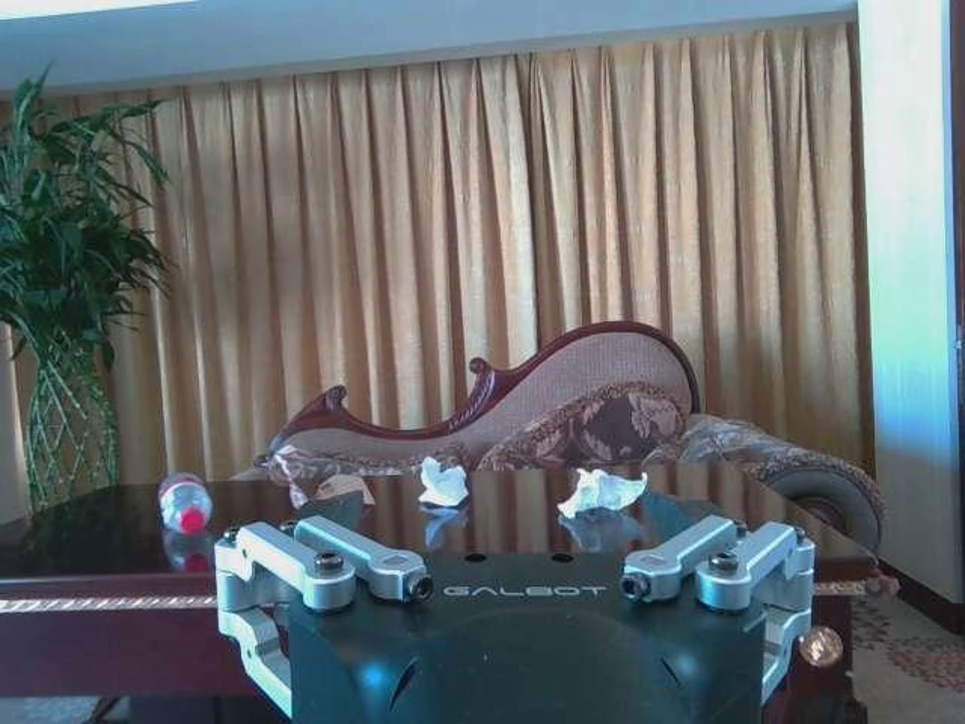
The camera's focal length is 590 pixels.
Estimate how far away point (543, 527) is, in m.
0.762
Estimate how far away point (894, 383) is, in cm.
215.9
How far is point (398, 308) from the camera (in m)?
2.815
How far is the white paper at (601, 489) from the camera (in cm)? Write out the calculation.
Real size ≈ 9.7 cm
Edge pixels: (574, 494), (645, 481)
Apparent size = √((645 - 574)² + (494 - 481)²) = 72 px
Depth = focal length × real size / apparent size = 590 × 9.7 / 72 = 79.5 cm
